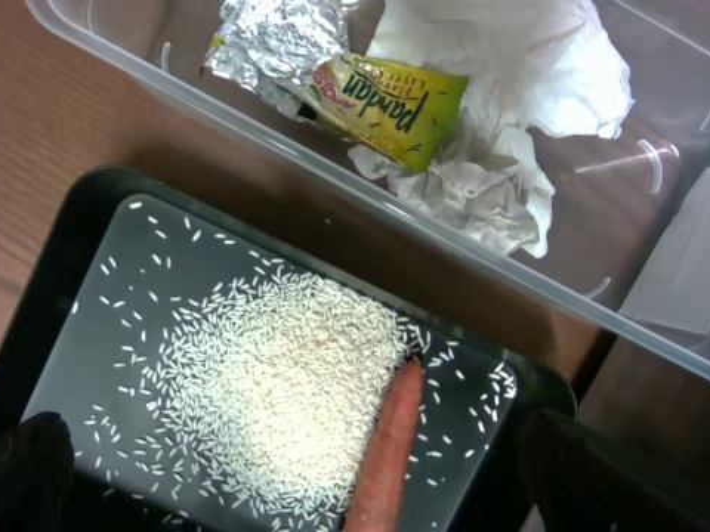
What two moves in the plane normal to the approach direction would put the TCP in line with the black tray at pixel (x=487, y=503) in inches? Return JSON. Positive means right and up. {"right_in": 4.3, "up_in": -6.5}
In this camera frame, is the carrot at pixel (x=379, y=489) above or below where the gripper is pointing, i.e. should it move up or down? Return JSON. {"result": "down"}
Depth reading at the carrot at pixel (x=379, y=489) in inches? Return JSON. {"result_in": 9.8}
For alignment with the carrot at pixel (x=379, y=489), what lateral step should the arm take in inches? Return JSON. Count right as positive. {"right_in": 1.8}
Robot, how far forward along the gripper's pointing direction is the black tray at pixel (x=487, y=503) from your fingertips in inches? Return JSON. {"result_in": 4.4}
